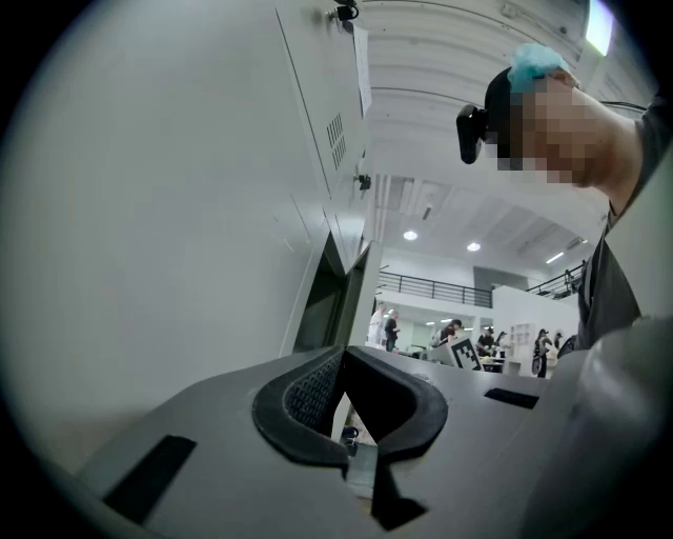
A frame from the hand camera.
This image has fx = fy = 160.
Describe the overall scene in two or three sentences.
A fisheye view looks past a gripper with dark, curved fingers toward a tall pale cabinet on the left and a person with a pixelated face wearing black headgear on the right. Behind them is a large white indoor space with a railed upper level, ceiling lights and several people in the distance.
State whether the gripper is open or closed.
Closed or nearly closed, tips together
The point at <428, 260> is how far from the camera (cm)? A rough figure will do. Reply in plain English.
The z-distance from the camera to the point at <428, 260> is 614 centimetres.
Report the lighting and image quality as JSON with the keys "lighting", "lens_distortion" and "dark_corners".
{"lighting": "bright indoor ceiling lights", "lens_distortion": "strong fisheye", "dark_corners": true}
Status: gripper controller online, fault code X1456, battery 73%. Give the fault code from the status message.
X1456
